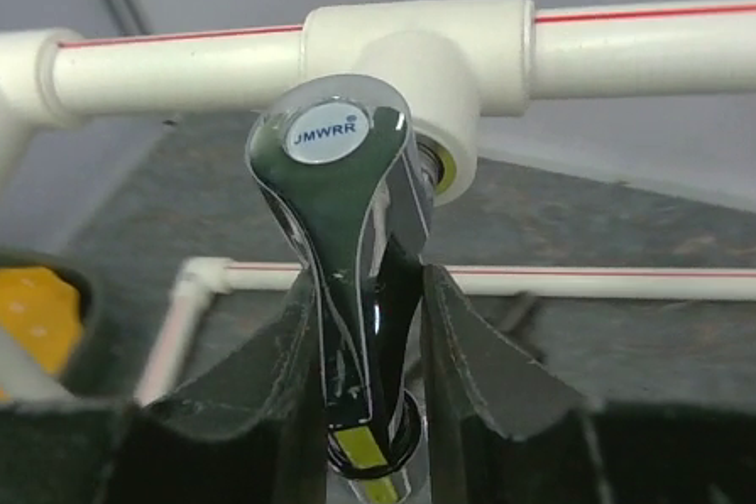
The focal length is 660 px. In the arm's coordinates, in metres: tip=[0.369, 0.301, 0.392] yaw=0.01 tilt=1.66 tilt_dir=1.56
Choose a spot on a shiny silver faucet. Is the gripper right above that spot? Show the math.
Shiny silver faucet: at (342, 256)
Going straight down, the gripper lands at: (380, 281)
Offset right in the picture ~ -0.001 m
Offset up in the picture ~ -0.017 m, ignoring height (the point only appears above the landing spot because of the viewpoint)
Picture right, in the arm's axes = (cos(yaw), sin(yaw)) = (cos(0.01), sin(0.01)) = (1.000, 0.010)
Picture up, in the arm's axes = (-sin(yaw), cos(yaw)) = (-0.010, 1.000)
Move = offset right * picture right + offset up * picture up = -0.001 * (1.000, 0.010) + (-0.017) * (-0.010, 1.000) = (-0.001, -0.017) m
Goal = tip + move = (0.369, 0.301) + (-0.001, -0.017) = (0.368, 0.284) m
Distance to move = sqrt((-0.001)**2 + (-0.017)**2) = 0.017 m
Lined up (within 0.02 m)? 0.017 < 0.02, so yes
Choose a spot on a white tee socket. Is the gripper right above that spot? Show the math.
White tee socket: at (427, 78)
Going straight down, the gripper lands at: (380, 281)
Offset right in the picture ~ 0.015 m
Offset up in the picture ~ 0.047 m
Picture right, in the arm's axes = (cos(yaw), sin(yaw)) = (cos(0.01), sin(0.01)) = (1.000, 0.010)
Picture up, in the arm's axes = (-sin(yaw), cos(yaw)) = (-0.010, 1.000)
Move = offset right * picture right + offset up * picture up = 0.015 * (1.000, 0.010) + 0.047 * (-0.010, 1.000) = (0.015, 0.047) m
Goal = tip + move = (0.369, 0.301) + (0.015, 0.047) = (0.384, 0.348) m
Distance to move = sqrt(0.015**2 + 0.047**2) = 0.049 m
Lined up (within 0.02 m)? 0.049 >= 0.02, so no
